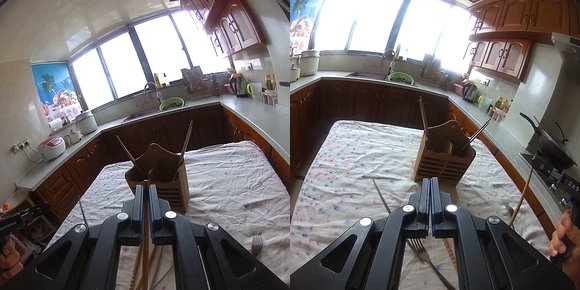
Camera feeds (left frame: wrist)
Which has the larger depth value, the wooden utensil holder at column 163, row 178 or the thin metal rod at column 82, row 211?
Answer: the thin metal rod
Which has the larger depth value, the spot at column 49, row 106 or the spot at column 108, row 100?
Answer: the spot at column 108, row 100
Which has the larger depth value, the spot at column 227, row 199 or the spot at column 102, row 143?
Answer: the spot at column 102, row 143
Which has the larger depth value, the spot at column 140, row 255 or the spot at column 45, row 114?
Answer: the spot at column 45, row 114
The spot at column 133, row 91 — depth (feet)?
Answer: 7.0 feet
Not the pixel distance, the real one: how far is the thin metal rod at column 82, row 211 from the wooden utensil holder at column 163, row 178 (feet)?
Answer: 1.2 feet
